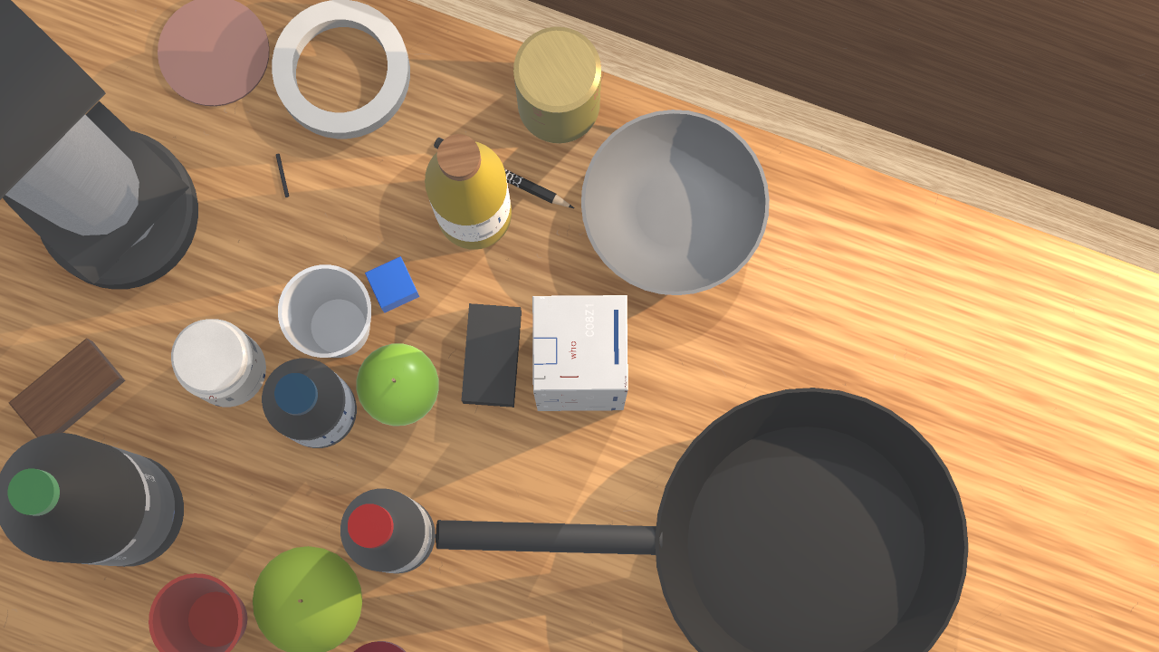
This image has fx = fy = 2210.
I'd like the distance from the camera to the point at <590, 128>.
~5.8 feet.
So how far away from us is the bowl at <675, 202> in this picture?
~5.8 feet.
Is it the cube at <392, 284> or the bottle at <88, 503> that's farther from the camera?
The cube.
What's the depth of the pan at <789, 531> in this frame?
~5.7 feet.
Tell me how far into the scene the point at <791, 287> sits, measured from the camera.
~5.8 feet.
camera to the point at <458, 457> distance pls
~5.7 feet.
